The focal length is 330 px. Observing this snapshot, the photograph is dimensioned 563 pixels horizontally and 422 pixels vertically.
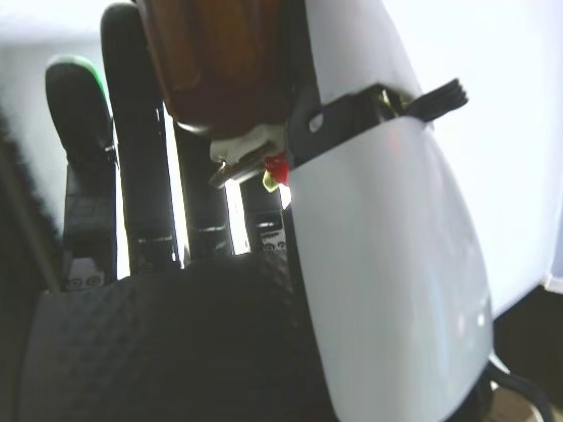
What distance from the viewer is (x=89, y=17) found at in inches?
7.93

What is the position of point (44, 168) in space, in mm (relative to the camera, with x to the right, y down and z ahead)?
(-202, -36, 273)

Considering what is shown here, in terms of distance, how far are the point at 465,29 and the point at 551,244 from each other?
0.397ft

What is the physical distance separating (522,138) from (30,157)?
1.151ft

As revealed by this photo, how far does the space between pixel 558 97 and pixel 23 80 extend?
35.4 centimetres

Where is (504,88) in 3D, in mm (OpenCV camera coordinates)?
(111, -62, 160)

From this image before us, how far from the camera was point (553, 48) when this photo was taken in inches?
5.48

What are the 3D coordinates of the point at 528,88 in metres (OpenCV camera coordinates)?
(0.118, -0.059, 0.152)

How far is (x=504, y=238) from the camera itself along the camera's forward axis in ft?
0.596

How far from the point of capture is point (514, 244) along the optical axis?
178 mm

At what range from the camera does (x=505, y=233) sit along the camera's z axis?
0.594ft

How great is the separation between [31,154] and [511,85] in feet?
1.123

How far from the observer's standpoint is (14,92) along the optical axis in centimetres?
25.5

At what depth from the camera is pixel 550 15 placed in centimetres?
13.6

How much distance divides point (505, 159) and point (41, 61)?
334 mm

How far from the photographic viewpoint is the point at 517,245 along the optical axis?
17.8cm

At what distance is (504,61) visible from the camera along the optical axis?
157 millimetres
